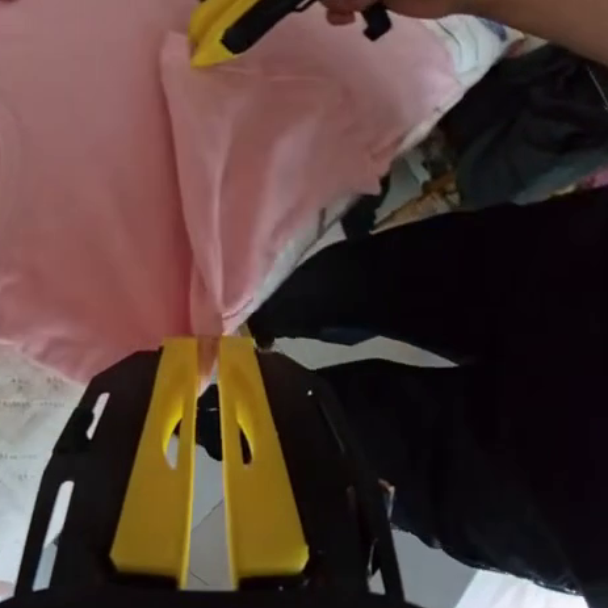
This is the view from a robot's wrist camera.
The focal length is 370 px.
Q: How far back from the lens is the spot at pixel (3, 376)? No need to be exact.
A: 15 cm
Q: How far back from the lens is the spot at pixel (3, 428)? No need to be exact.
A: 15 cm
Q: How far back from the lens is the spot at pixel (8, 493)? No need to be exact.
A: 14 cm
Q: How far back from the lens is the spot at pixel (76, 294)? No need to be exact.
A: 18 cm
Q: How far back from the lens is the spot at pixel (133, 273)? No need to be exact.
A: 20 cm
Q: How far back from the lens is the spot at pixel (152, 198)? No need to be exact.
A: 22 cm
